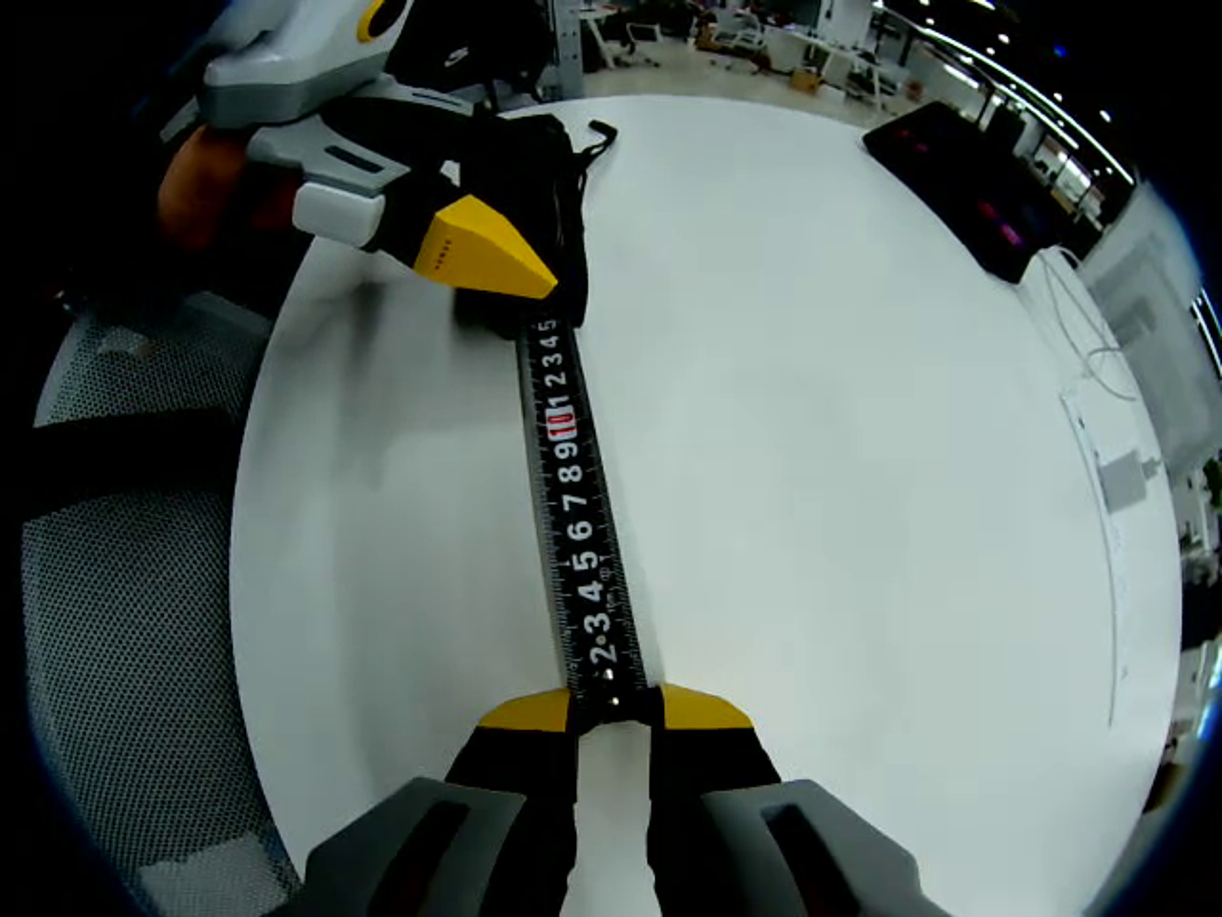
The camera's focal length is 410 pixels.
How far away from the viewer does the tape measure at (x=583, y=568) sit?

Looks like 11.8 cm.

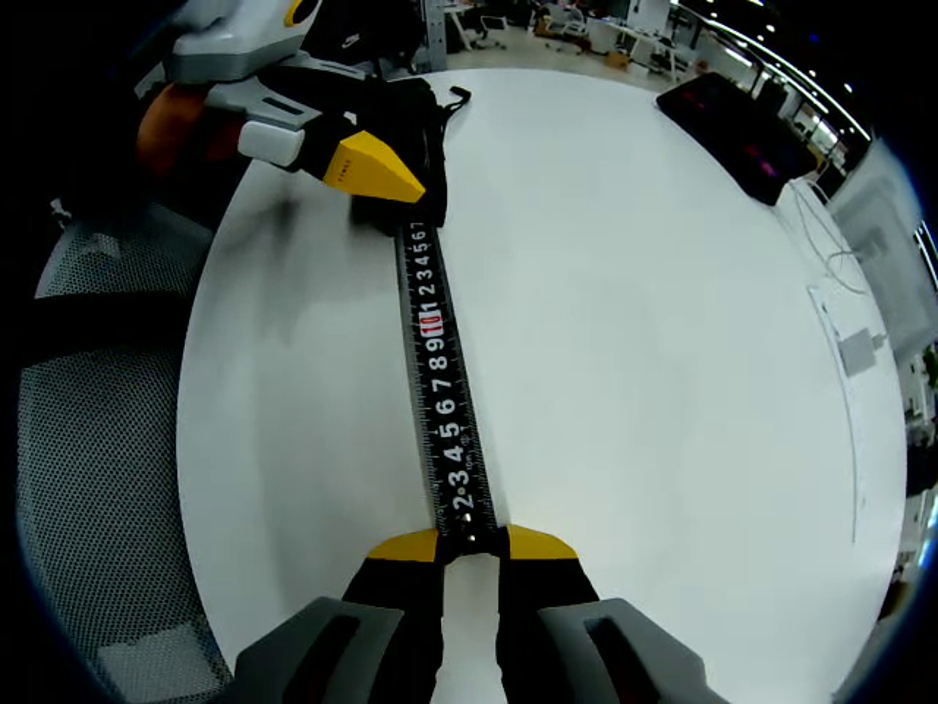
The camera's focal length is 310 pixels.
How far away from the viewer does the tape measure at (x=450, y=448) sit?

Looks like 11.7 cm.

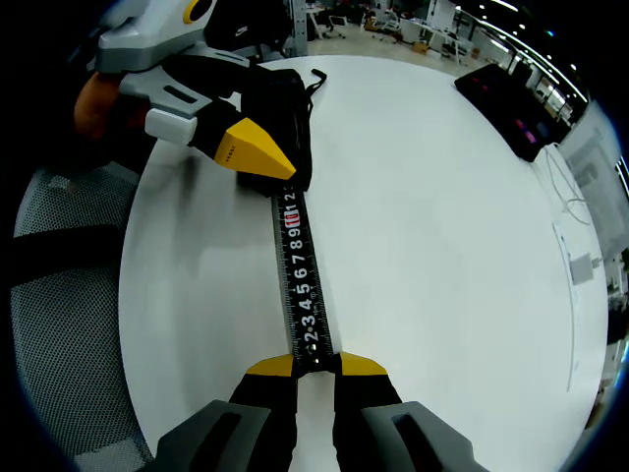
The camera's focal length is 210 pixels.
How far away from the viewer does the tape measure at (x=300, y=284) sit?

Looks like 12.0 cm.

